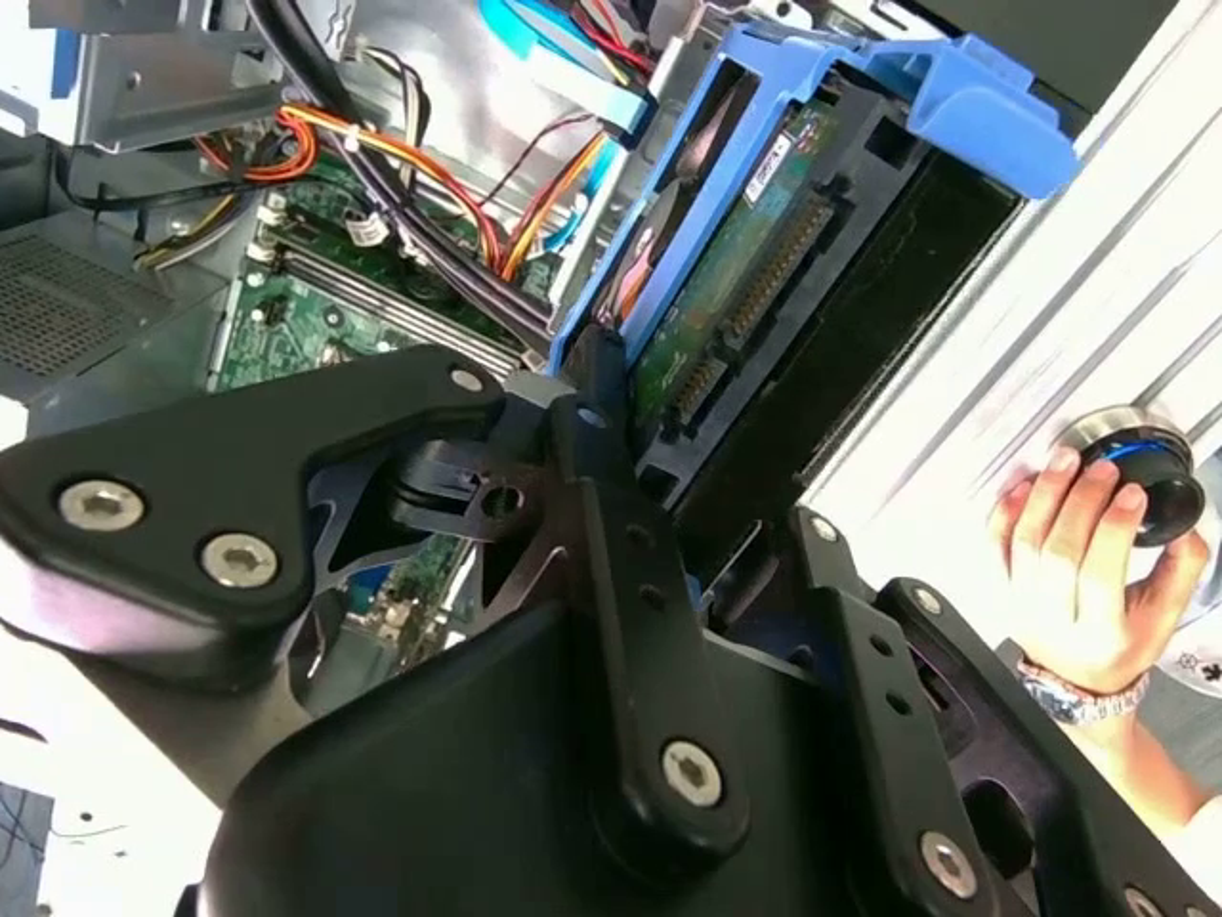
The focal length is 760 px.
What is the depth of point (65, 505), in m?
0.064
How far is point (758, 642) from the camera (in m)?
0.116
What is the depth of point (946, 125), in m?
0.090
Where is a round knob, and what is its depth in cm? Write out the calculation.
Location: (1152, 453)
Endpoints: (1101, 411), (1189, 529)
Size in the image = sqrt((1189 - 1101)^2 + (529 - 411)^2) = 147 px
True size: about 7.3 cm
Distance = focal length * true size / size in the image = 760 * 7.3 / 147 = 37.7 cm
